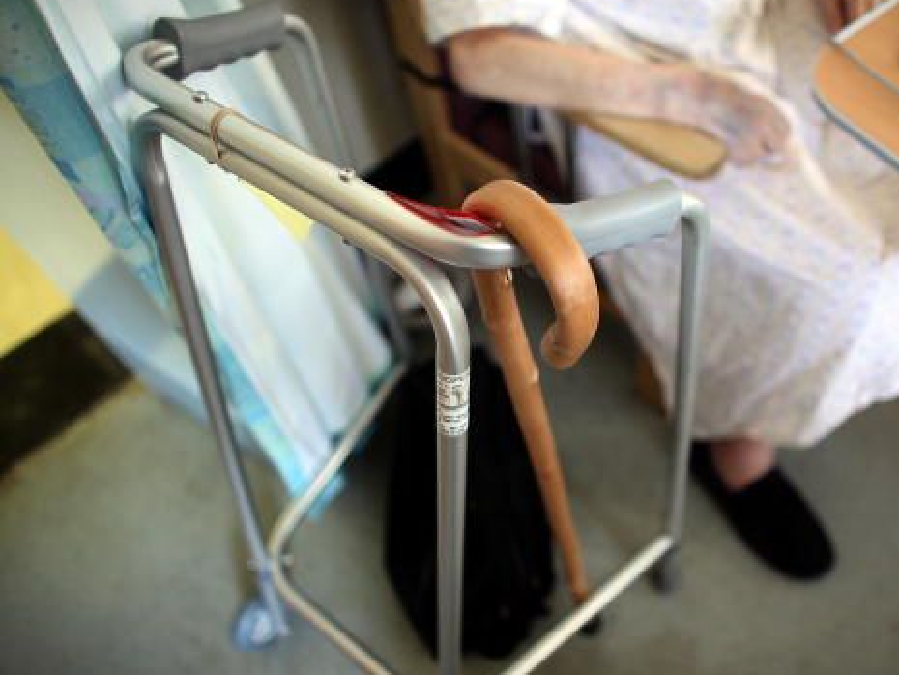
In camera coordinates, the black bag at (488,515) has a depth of one hundred forty-six centimetres.
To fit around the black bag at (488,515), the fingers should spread twenty-five centimetres.
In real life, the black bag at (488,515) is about forty-eight centimetres long.
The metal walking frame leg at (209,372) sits one hundred twenty-six centimetres from the camera.
